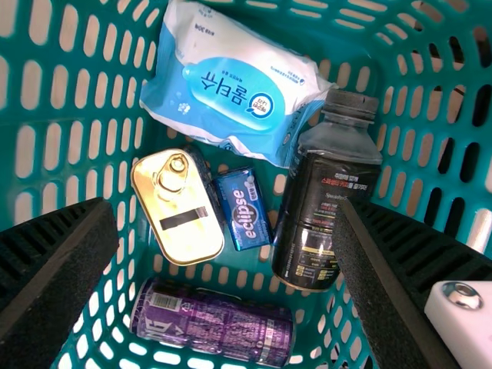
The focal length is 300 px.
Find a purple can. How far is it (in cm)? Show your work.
Position in the image: (205, 320)
Opposite edges: (134, 305), (293, 341)
Size in pixels = sqrt((293 - 134)^2 + (341 - 305)^2) = 163 px
Real size ≈ 15.1 cm
Depth = focal length * real size / size in pixels = 300 * 15.1 / 163 = 27.8 cm
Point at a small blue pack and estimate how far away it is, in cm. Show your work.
Position in the image: (240, 196)
Opposite edges: (232, 170), (254, 247)
Size in pixels = sqrt((254 - 232)^2 + (247 - 170)^2) = 80 px
Real size ≈ 7.7 cm
Depth = focal length * real size / size in pixels = 300 * 7.7 / 80 = 28.9 cm
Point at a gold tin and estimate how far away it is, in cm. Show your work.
Position in the image: (166, 180)
Opposite edges: (156, 153), (198, 261)
Size in pixels = sqrt((198 - 156)^2 + (261 - 153)^2) = 116 px
Real size ≈ 9.9 cm
Depth = focal length * real size / size in pixels = 300 * 9.9 / 116 = 25.6 cm
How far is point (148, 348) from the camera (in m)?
0.296
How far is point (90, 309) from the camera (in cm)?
23.5
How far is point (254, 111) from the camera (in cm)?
23.3
